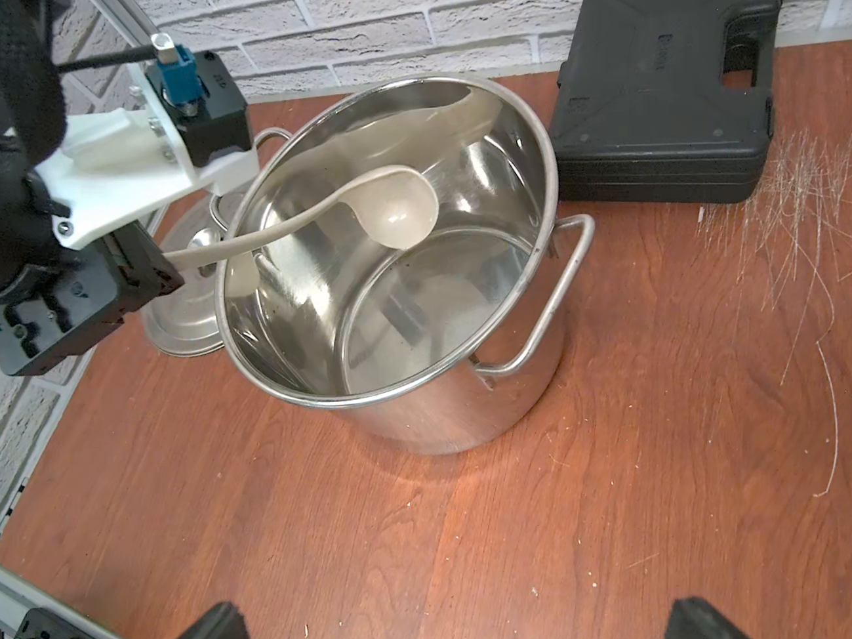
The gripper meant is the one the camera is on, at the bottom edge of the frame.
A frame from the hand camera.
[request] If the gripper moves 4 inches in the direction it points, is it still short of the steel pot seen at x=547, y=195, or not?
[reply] Yes.
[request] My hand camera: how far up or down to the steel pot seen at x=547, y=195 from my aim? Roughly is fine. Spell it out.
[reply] Up two inches.
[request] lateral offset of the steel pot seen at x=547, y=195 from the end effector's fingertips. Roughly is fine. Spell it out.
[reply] Right two inches.
